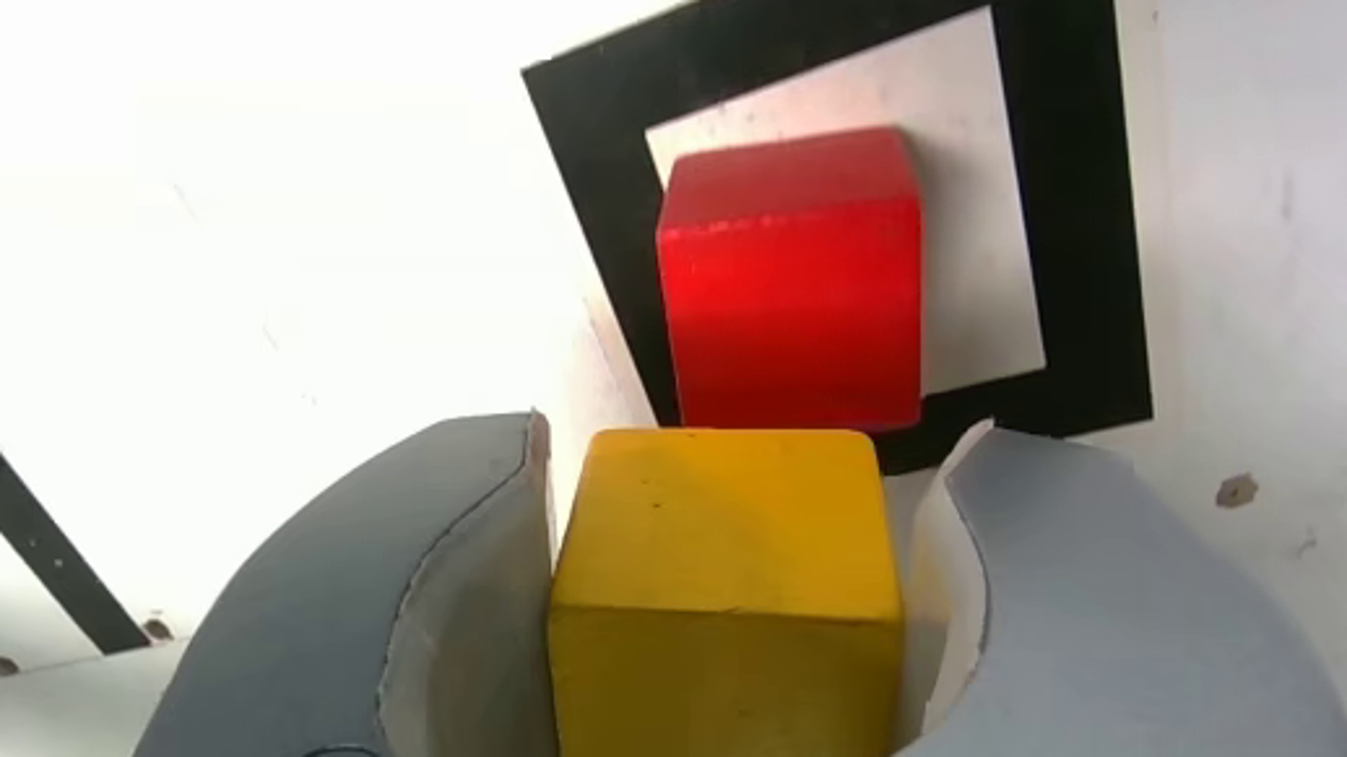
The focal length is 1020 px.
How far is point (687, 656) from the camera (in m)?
0.112
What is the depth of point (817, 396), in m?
0.170
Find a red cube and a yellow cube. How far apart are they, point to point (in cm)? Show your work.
Red cube: at (791, 238), depth ≈ 15.7 cm
Yellow cube: at (726, 615), depth ≈ 10.9 cm
Difference across the image ≈ 5.7 cm
Depth difference = 15.7 − 10.9 = 4.8 cm
Straight-line distance = √(difference across the image² + depth difference²) = √(5.7² + 4.8²) = 7.5 cm
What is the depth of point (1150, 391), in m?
0.202
